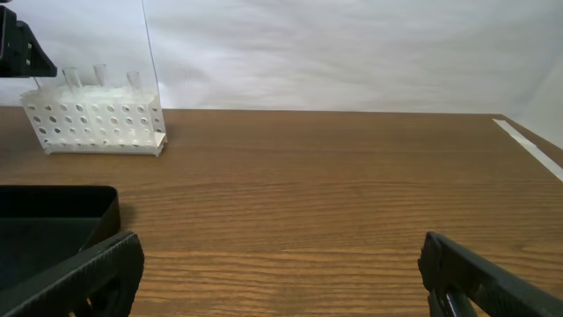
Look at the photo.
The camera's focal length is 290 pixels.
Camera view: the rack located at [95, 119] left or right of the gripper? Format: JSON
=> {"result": "left"}
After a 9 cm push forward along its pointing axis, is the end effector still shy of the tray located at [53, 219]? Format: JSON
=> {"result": true}
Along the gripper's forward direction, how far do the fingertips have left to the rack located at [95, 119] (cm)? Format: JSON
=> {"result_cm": 30.3}
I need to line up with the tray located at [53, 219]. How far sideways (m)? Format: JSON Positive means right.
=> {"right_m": -0.272}
